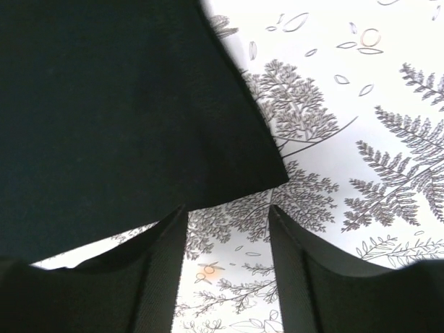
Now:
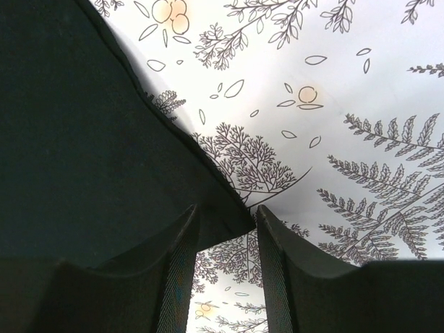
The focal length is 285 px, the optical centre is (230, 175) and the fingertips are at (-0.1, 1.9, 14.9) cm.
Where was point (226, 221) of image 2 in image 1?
[259, 172]
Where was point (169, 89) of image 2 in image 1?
[221, 14]
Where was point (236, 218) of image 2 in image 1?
[269, 169]
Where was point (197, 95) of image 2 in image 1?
[252, 25]
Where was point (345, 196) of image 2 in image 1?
[382, 149]
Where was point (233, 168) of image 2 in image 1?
[275, 113]
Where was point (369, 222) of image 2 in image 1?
[399, 177]
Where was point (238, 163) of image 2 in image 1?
[282, 107]
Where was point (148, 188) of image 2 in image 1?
[175, 127]
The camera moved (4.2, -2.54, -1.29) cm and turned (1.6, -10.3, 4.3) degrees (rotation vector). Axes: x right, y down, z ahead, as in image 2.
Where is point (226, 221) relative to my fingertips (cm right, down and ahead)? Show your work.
In image 1: (259, 172)
Lens distortion: small
Corrected for the turn = (259, 172) rotated by (-1.6, 10.3, -4.3) degrees = (312, 176)
Disparity in x = 312 - 226 = 86 px
Pixels from centre = 312 - 230 = 82 px
Depth = (focal length * move right - pixels from centre * move ahead) / disparity = (285 * 4.2 - 82 * (-1.29)) / 86 = (1197 - (-105.78)) / 86 = 1302.78 / 86 = 15.1 cm
Right of the camera = (x - centre x) * depth / focal length = (226 - 230) * 15.1 / 285 = -0.2 cm
Down from the camera = (y - centre y) * depth / focal length = (221 - 175) * 15.1 / 285 = 2.4 cm
Offset = (right, down, depth) - fingertips = (-0.2, 2.4, 15.1) - (-0.1, 1.9, 14.9) = (-0.1, 0.5, 0.2) cm
Between the fingers? yes
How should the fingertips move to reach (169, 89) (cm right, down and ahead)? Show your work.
In image 1: (221, 14)
Lens distortion: small
Corrected for the turn = (221, 14) rotated by (-1.6, 10.3, -4.3) degrees = (261, 23)
Disparity in x = 261 - 169 = 92 px
Pixels from centre = 261 - 230 = 31 px
Depth = (focal length * move right - pixels from centre * move ahead) / disparity = (285 * 4.2 - 31 * (-1.29)) / 92 = (1197 - (-39.99)) / 92 = 1236.99 / 92 = 13.4 cm
Right of the camera = (x - centre x) * depth / focal length = (169 - 230) * 13.4 / 285 = -2.9 cm
Down from the camera = (y - centre y) * depth / focal length = (89 - 175) * 13.4 / 285 = -4.0 cm
Offset = (right, down, depth) - fingertips = (-2.9, -4.0, 13.4) - (-0.1, 1.9, 14.9) = (-2.8, -5.9, -1.5) cm
Between the fingers? no
